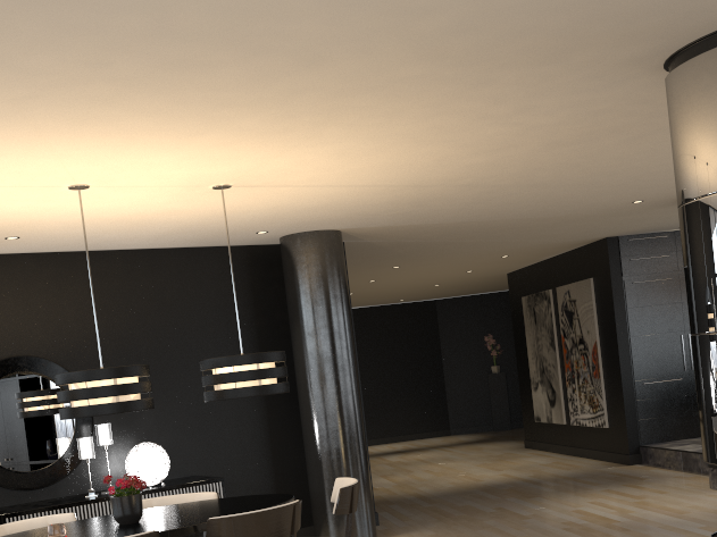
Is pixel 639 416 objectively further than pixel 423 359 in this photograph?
No

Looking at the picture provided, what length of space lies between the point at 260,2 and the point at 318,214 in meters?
4.45

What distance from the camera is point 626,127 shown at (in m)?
6.08

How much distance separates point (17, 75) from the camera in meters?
3.88

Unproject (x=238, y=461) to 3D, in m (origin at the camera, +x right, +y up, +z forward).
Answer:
(-1.07, -1.70, 8.73)

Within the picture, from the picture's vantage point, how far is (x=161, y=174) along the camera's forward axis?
5.83 m

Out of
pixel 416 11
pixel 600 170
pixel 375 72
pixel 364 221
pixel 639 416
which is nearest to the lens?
pixel 416 11

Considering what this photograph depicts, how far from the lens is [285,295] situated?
9.25 meters

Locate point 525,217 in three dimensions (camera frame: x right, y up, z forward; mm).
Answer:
(1552, 463, 9488)

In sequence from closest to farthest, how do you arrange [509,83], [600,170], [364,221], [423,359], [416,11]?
1. [416,11]
2. [509,83]
3. [600,170]
4. [364,221]
5. [423,359]

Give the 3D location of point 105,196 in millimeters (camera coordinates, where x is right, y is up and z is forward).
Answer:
(-1552, 429, 6274)

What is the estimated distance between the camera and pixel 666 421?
11.9 meters

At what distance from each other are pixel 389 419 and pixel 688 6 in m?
16.1

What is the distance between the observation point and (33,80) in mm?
3948

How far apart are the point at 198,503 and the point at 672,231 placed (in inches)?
308

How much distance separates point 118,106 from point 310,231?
437 cm

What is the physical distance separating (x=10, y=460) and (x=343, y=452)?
2.72 meters

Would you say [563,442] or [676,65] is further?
[563,442]

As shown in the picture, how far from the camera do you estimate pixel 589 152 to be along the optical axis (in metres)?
6.71

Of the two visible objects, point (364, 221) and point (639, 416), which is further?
point (639, 416)

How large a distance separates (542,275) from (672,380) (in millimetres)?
2818

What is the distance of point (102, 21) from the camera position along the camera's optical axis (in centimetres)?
345

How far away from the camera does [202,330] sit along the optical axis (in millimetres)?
8754
